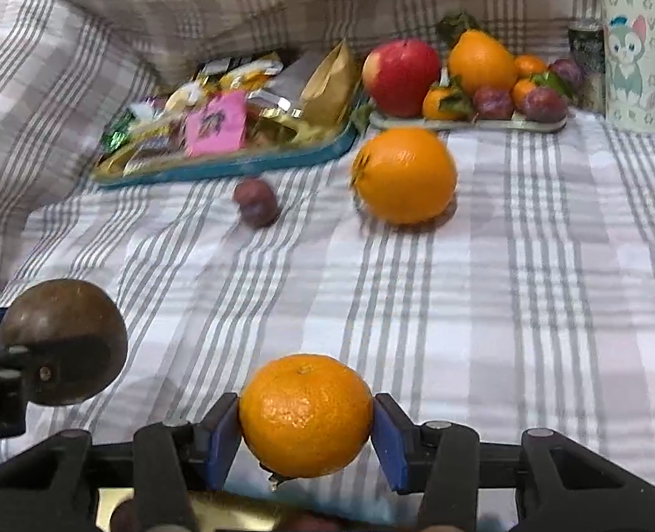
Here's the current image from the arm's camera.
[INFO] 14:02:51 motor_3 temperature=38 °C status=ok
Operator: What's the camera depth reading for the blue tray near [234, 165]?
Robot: 16.8 in
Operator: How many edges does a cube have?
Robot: A cube has 12 edges.
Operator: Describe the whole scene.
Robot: A black gripper is around an orange citrus fruit above a grey and white checked cloth. Another orange fruit and a small purple fruit lie on the cloth, with a round brown object off to the left. At the back are a blue tray of wrapped packets and a pale plate holding a red apple and other fruit.
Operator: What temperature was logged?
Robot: The logged temperature was 38 °C.
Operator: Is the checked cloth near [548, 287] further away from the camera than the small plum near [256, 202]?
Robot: No
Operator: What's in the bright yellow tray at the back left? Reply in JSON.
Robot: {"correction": "The tray at the back left is blue, not yellow", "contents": "wrapped snacks or sweets"}
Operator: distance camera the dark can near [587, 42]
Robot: 14.7 in
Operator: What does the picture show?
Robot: It shows a black gripper around an orange citrus fruit, with more fruit and a tray of packets on a checked cloth.
